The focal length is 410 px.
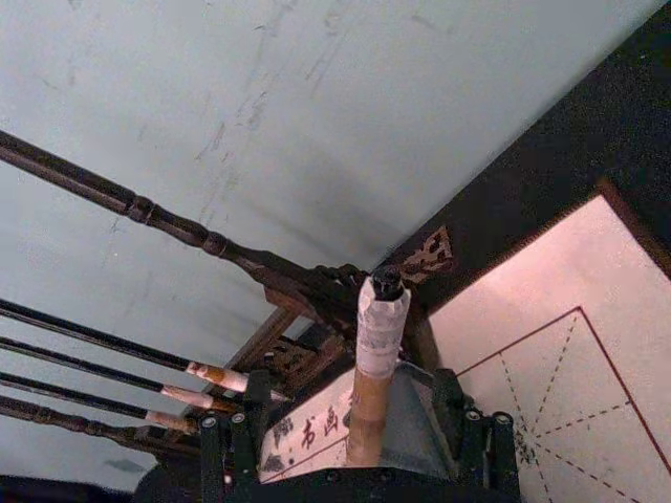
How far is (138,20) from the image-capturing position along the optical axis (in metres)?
0.246

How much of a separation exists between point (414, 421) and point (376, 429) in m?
0.041

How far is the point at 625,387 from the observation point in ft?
0.579

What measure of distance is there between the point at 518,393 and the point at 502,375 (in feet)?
0.046

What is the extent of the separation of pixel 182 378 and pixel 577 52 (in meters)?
0.538

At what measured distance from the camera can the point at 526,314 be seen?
0.232m

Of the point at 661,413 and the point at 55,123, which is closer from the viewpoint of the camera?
the point at 661,413

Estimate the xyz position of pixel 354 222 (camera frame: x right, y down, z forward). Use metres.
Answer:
(0.019, -0.026, 0.365)

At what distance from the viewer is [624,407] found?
0.174 m

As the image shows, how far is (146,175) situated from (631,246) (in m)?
0.323

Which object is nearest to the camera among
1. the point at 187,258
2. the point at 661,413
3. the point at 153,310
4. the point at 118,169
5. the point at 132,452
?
the point at 661,413

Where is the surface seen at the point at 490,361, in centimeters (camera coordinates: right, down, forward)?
(9.2, 6.4, 24.0)

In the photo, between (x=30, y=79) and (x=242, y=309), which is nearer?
(x=30, y=79)

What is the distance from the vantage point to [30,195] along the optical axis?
1.099 ft

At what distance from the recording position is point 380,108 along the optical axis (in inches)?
11.44

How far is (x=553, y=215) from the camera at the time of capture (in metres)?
0.249

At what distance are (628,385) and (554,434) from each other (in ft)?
0.133

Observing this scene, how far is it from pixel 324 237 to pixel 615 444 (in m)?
0.259

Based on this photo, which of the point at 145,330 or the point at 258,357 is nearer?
the point at 258,357

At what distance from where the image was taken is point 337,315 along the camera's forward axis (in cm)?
24.2

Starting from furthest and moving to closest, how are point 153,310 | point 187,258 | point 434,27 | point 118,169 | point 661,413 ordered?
point 153,310, point 187,258, point 118,169, point 434,27, point 661,413

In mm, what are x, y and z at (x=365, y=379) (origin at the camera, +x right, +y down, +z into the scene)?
(11, 45, 144)

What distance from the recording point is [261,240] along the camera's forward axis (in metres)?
0.377
